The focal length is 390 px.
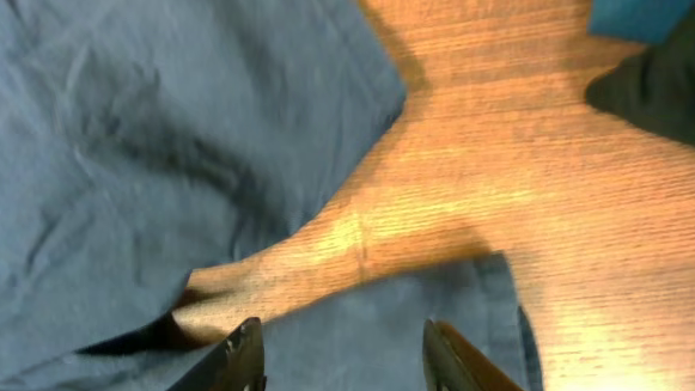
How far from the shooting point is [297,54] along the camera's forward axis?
0.179 m

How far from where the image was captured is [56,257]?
0.647ft

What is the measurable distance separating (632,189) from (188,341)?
21.3cm

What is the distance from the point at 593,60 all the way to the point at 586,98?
0.65 inches

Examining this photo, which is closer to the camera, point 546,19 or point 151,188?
point 546,19

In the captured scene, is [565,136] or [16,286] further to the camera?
[16,286]

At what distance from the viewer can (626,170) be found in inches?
6.37

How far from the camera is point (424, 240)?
0.173 meters

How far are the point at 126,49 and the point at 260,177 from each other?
94 mm

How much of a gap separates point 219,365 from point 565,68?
173 millimetres

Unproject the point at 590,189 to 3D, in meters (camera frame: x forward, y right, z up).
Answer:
(0.164, 0.104, 0.003)

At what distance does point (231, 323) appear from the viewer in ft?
0.608

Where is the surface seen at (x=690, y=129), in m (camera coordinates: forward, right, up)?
(0.136, 0.123, 0.024)

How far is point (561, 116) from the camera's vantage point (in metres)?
0.165

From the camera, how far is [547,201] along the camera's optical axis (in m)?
0.166

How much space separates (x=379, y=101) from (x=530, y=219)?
8.4 centimetres

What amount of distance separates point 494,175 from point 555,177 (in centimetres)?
2.6

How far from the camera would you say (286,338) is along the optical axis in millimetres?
179

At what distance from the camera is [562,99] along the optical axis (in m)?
0.165

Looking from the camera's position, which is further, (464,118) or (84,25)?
(84,25)

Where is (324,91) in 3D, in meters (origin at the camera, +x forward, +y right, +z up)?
(0.177, -0.010, 0.048)
